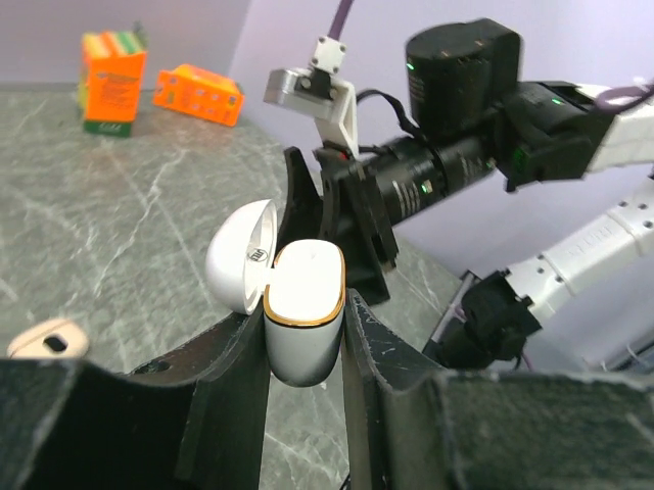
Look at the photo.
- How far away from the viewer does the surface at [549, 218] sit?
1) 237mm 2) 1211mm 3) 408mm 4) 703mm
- 4)
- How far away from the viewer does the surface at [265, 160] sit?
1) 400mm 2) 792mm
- 2)
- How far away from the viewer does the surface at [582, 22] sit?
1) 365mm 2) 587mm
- 2)
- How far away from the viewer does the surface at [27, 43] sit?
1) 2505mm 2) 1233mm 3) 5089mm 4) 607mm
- 4)
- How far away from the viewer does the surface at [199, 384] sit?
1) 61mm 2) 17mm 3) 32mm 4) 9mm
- 1)
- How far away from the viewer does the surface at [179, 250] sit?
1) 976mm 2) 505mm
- 2)
